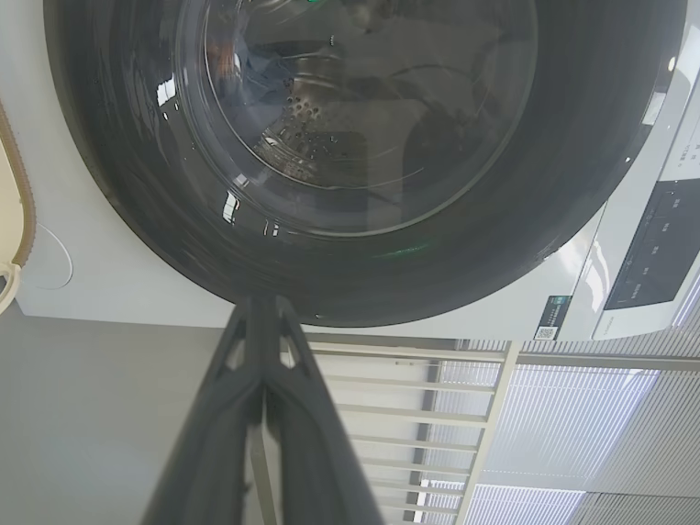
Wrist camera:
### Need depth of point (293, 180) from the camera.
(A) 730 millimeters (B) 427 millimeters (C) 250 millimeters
B

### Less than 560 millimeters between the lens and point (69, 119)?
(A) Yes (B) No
A

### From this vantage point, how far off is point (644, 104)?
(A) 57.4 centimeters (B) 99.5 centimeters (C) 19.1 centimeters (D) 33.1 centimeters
D

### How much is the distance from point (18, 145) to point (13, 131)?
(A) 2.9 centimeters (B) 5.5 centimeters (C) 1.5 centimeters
C

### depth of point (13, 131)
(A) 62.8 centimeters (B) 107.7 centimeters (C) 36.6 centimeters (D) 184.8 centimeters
C

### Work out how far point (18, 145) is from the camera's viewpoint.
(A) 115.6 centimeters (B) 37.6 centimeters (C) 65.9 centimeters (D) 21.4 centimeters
B

